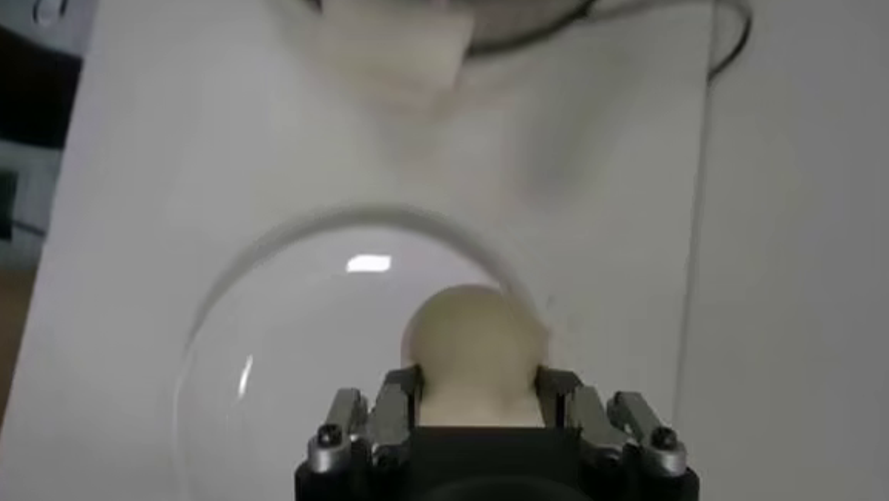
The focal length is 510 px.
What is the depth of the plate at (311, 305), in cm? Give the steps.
Actual span ~ 31.5 cm
Edge pixels: (184, 483), (436, 216)
Span in pixels = sqrt((436 - 184)**2 + (483 - 216)**2) = 367 px
Depth = focal length * actual span / span in pixels = 510 * 31.5 / 367 = 43.8 cm
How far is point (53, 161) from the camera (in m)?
0.848
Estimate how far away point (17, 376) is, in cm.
40.6
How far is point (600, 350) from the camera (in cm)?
50.5
